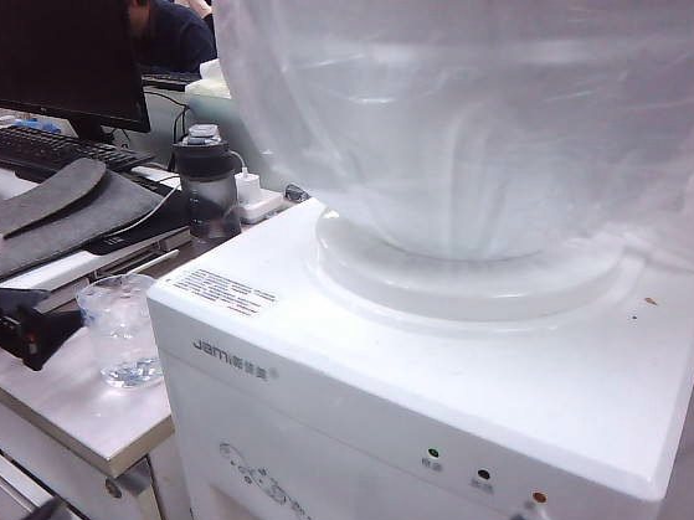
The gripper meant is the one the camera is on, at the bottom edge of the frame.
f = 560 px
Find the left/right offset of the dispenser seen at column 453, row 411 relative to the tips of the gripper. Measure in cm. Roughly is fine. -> right 6
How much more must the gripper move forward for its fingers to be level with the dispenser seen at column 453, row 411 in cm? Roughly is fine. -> 13
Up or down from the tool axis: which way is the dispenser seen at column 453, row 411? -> down
